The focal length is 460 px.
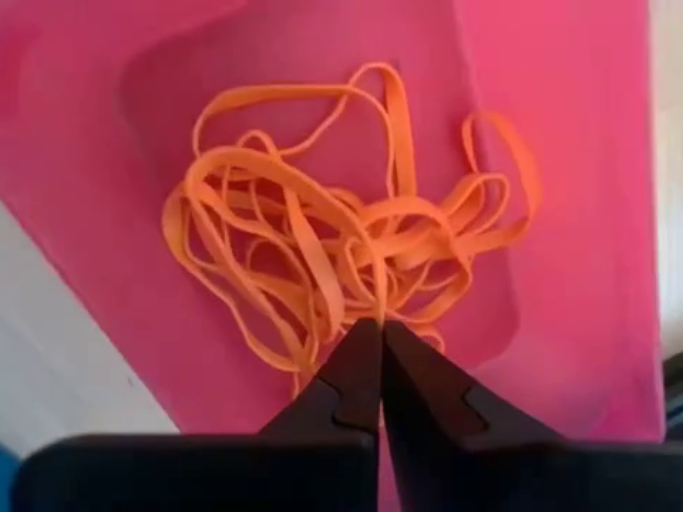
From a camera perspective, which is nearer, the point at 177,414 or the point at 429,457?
the point at 429,457

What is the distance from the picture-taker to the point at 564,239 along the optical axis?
0.619ft

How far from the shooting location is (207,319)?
169 millimetres

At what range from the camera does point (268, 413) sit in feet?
0.627

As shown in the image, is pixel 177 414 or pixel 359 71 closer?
pixel 359 71

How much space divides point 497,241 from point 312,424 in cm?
12.7

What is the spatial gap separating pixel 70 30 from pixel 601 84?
174 millimetres

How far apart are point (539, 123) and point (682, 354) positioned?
0.522 ft

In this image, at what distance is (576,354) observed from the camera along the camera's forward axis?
8.48 inches

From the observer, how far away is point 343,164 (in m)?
0.156

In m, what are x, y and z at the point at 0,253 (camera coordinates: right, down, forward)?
(-0.107, -0.001, 0.144)

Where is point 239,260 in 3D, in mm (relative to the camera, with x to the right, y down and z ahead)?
(-34, 2, 153)

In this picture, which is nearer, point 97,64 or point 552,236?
point 97,64

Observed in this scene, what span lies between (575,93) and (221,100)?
0.409 ft

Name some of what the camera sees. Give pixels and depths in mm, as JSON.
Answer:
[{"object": "red basket", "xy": [567, 169], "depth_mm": 177}]

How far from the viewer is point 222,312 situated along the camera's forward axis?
0.553ft

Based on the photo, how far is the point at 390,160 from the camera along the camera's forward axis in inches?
6.14

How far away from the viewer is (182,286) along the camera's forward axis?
0.161 metres
